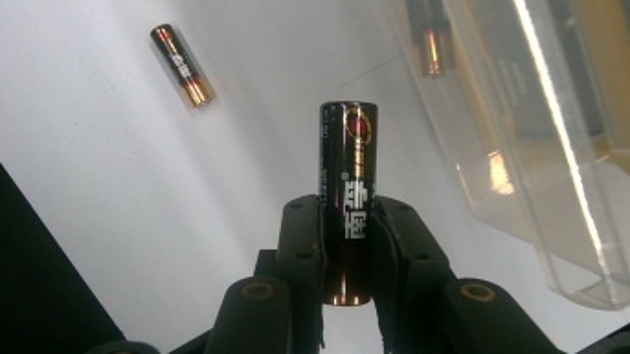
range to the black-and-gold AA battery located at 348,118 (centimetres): 10
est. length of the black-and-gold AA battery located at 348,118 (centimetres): 5
